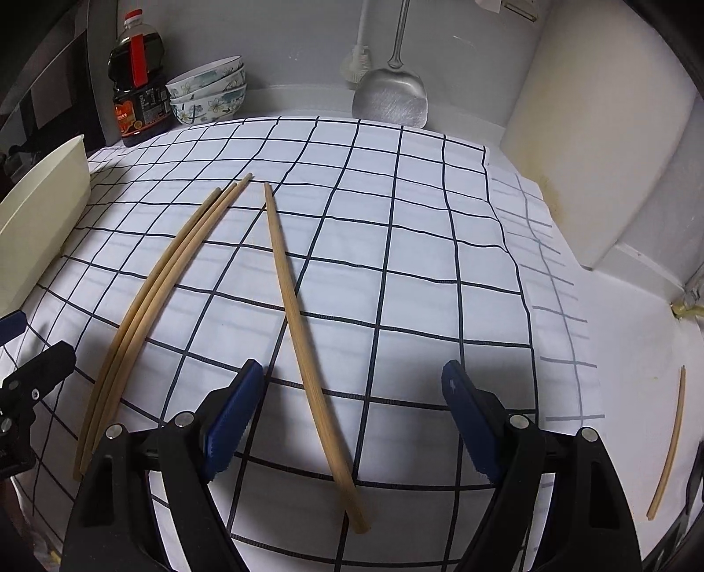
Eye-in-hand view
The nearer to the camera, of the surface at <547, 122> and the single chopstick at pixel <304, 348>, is the single chopstick at pixel <304, 348>.
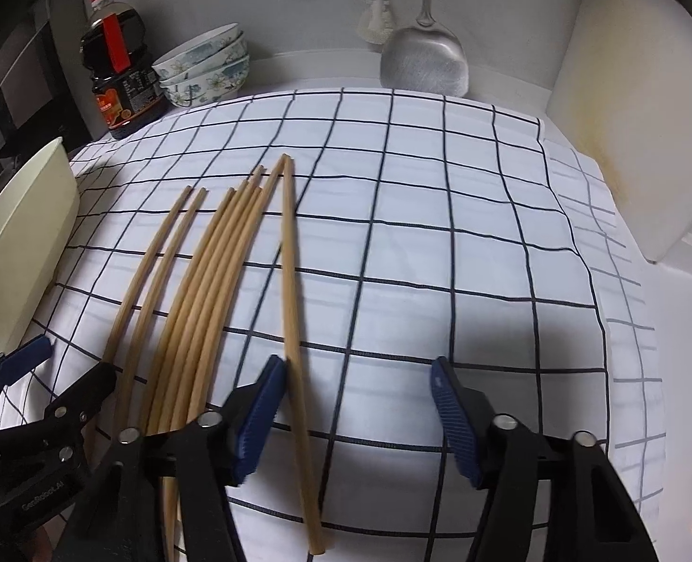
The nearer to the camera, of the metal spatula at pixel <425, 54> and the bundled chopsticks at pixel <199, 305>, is the bundled chopsticks.
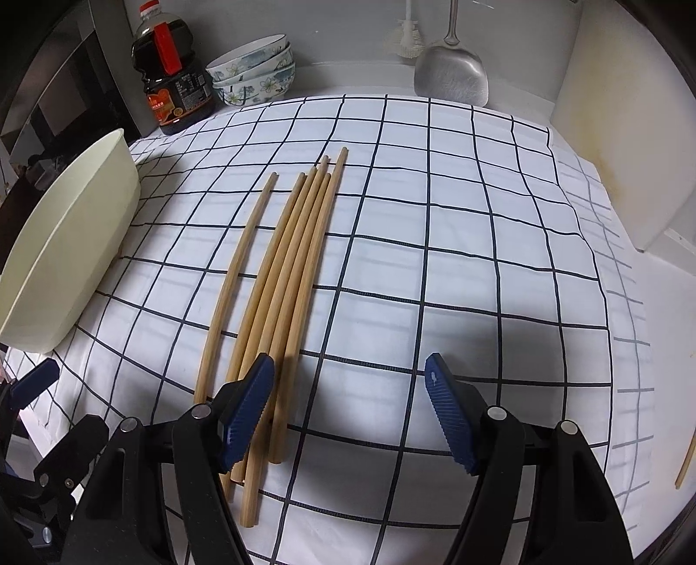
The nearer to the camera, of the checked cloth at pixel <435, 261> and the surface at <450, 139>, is the checked cloth at pixel <435, 261>.
